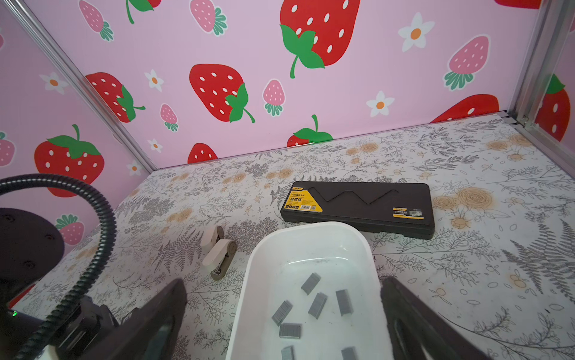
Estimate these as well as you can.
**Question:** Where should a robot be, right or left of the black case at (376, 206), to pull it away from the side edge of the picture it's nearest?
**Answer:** left

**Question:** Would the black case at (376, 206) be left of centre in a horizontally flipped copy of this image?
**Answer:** yes

